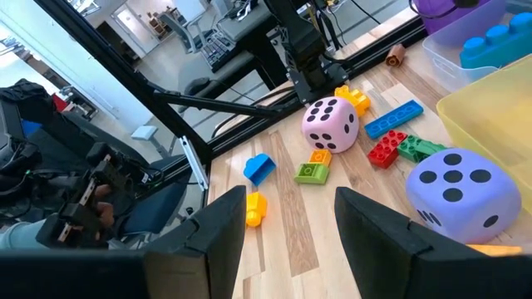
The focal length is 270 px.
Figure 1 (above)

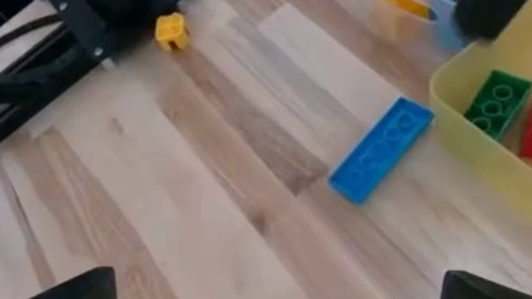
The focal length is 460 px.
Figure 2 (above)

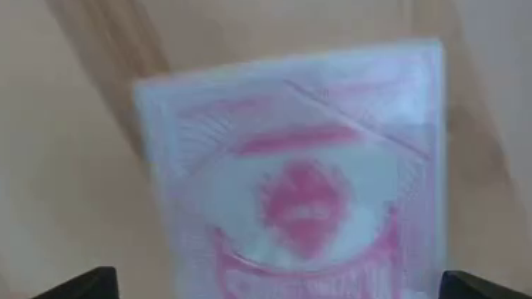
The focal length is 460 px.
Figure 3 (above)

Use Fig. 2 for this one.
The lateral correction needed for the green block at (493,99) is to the right.
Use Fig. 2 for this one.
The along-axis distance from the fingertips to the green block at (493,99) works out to 26.7 cm.
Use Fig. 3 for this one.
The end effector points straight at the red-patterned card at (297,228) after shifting 0.3 cm right and 1.2 cm up.
